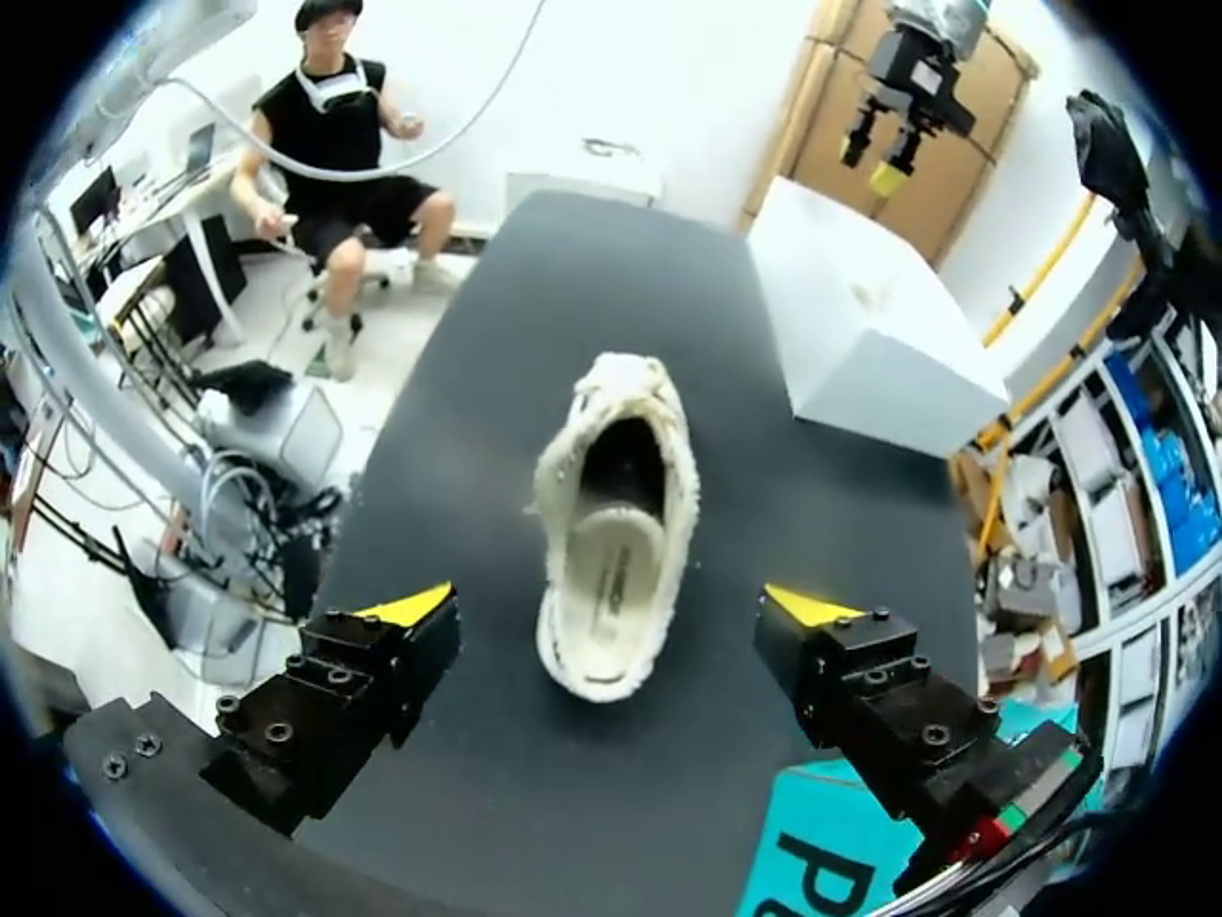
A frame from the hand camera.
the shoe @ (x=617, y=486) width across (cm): 8.4
